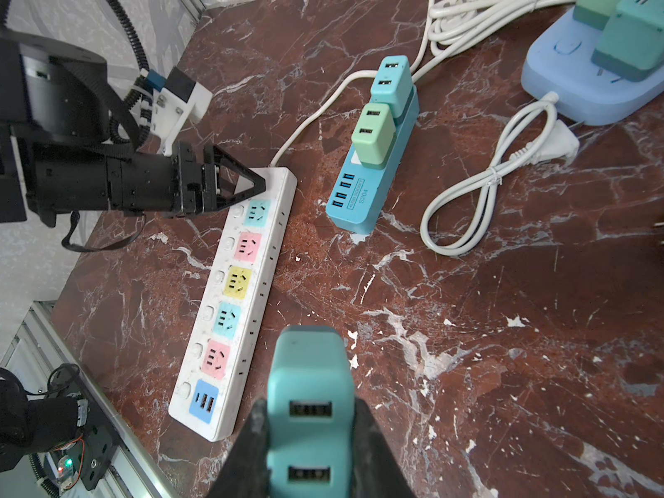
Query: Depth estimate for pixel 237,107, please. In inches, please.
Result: 18.6 in from the camera.
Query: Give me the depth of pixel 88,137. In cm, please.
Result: 21.1 cm or so.
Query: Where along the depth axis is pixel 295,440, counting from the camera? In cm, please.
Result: That's 8.1 cm.
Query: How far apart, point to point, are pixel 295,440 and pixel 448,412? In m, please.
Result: They're about 0.212 m apart.
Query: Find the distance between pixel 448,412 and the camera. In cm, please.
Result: Roughly 24.6 cm.
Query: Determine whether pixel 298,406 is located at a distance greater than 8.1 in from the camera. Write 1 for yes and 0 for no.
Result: 0
